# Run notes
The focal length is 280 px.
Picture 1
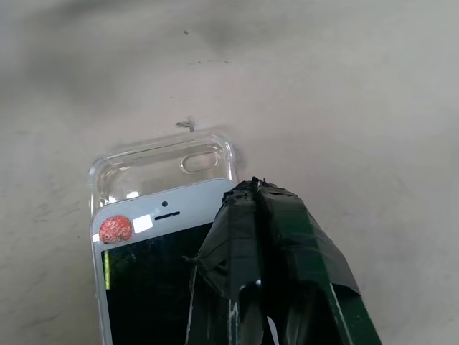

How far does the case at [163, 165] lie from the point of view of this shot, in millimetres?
125 millimetres

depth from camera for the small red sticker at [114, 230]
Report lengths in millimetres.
101 millimetres

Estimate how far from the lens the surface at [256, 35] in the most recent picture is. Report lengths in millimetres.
147 millimetres

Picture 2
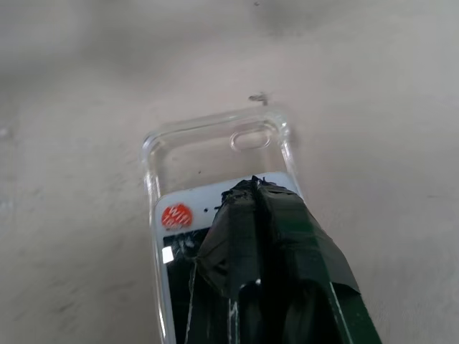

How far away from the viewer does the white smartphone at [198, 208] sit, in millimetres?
96 millimetres

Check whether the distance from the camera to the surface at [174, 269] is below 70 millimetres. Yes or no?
no

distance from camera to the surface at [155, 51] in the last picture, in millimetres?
123 millimetres

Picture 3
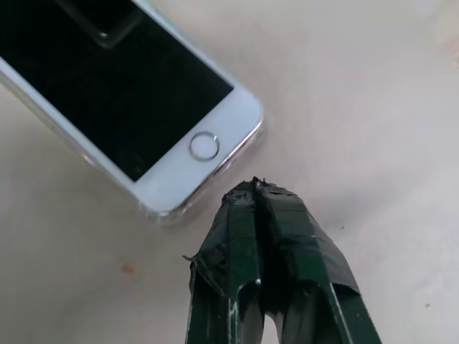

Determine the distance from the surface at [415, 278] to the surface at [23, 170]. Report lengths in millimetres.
160 millimetres

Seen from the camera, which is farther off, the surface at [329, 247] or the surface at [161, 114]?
the surface at [161, 114]

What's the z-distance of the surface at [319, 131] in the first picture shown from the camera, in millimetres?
132 millimetres

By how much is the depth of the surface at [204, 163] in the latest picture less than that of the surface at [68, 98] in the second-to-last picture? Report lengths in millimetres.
21 millimetres

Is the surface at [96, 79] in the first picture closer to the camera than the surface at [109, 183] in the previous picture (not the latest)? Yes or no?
no

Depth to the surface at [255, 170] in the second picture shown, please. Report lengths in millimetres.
108 millimetres

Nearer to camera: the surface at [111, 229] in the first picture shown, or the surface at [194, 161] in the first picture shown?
the surface at [111, 229] in the first picture shown

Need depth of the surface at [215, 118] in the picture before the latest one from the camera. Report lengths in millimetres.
115 millimetres

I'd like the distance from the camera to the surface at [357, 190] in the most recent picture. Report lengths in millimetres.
122 millimetres

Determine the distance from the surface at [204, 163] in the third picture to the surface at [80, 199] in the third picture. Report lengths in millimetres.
47 millimetres

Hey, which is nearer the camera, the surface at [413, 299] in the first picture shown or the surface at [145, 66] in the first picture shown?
the surface at [413, 299] in the first picture shown

